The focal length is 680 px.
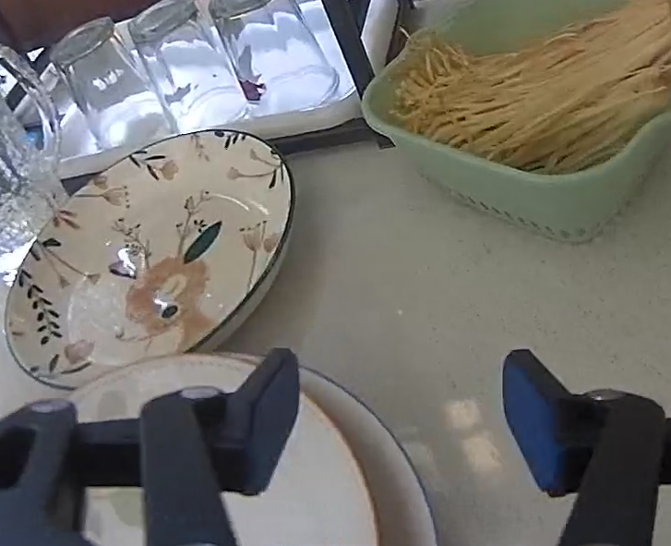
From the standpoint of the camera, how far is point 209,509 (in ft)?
0.221

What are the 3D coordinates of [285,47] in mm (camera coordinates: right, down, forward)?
(-33, -142, 415)

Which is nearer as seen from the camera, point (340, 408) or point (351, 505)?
point (351, 505)

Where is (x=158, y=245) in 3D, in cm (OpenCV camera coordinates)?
(-10.3, -1.5, 38.7)

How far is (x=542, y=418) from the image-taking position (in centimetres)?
9.4

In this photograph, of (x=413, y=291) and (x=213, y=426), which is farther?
(x=413, y=291)

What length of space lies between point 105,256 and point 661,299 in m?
0.310

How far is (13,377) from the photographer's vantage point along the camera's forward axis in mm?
370

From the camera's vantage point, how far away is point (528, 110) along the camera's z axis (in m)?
0.273

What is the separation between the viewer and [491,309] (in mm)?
288

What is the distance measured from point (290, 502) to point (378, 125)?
6.42 inches

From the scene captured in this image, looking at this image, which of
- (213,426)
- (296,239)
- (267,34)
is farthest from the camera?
(267,34)

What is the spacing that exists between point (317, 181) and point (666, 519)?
25.9 centimetres

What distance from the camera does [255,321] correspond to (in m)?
0.333

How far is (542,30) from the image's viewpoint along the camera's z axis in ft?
1.083

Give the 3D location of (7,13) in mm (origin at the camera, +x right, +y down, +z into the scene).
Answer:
(-258, -191, 455)

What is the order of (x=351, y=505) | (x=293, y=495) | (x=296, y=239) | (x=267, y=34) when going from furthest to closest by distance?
(x=267, y=34), (x=296, y=239), (x=293, y=495), (x=351, y=505)

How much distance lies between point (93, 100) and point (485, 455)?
0.383 meters

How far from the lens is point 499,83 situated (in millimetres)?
287

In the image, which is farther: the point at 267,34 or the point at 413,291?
the point at 267,34

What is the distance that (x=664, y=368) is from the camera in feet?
0.785

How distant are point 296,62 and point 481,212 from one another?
0.171 meters

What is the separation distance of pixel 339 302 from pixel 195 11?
21.8 cm
